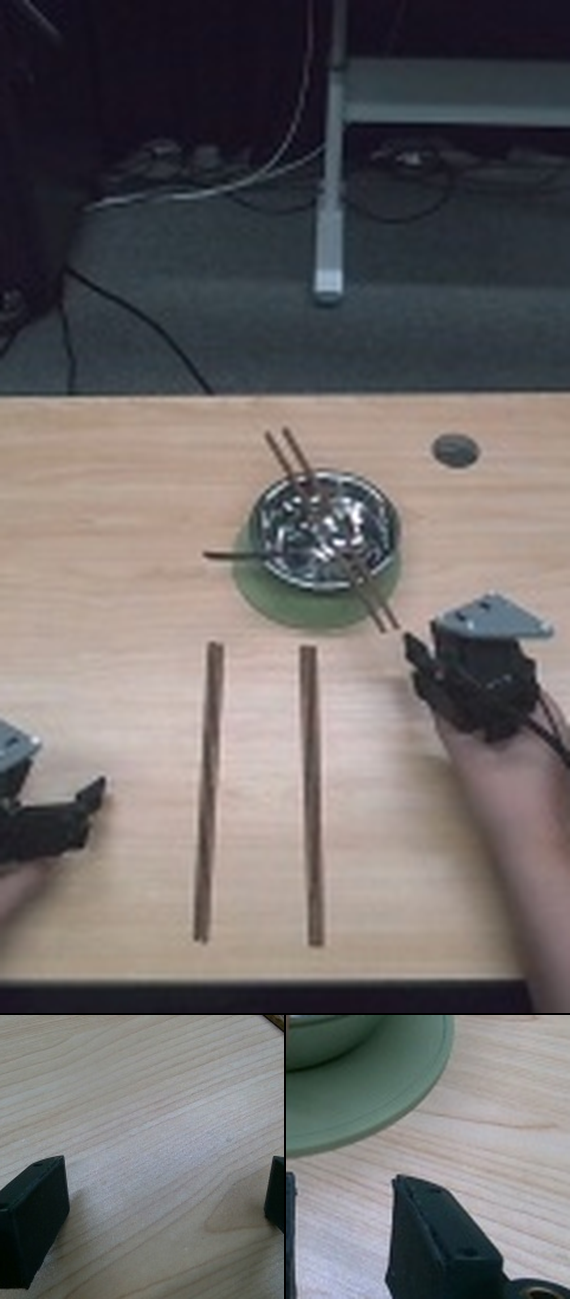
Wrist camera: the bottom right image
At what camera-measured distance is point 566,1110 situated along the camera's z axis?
0.206 meters

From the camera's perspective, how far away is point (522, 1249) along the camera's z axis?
0.163 metres

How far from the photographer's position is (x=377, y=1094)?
7.45 inches

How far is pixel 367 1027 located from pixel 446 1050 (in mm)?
39

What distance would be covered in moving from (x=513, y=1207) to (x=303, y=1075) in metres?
0.089

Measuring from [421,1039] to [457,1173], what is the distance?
2.54 inches

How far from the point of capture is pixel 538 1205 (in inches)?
6.89

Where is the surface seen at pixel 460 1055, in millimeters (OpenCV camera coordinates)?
(12, -41, 218)

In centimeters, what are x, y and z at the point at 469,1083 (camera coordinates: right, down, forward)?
(1.5, -2.8, 20.8)

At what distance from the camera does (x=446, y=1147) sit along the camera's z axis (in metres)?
0.185

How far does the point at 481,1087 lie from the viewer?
0.207 meters

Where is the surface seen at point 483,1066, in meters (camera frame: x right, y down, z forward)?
(0.020, -0.036, 0.216)

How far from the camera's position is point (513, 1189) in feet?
0.582

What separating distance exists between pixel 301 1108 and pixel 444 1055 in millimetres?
64

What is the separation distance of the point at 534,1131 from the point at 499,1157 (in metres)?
0.019

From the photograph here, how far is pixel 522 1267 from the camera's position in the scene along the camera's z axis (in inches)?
6.25

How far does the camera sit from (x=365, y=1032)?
0.622 ft
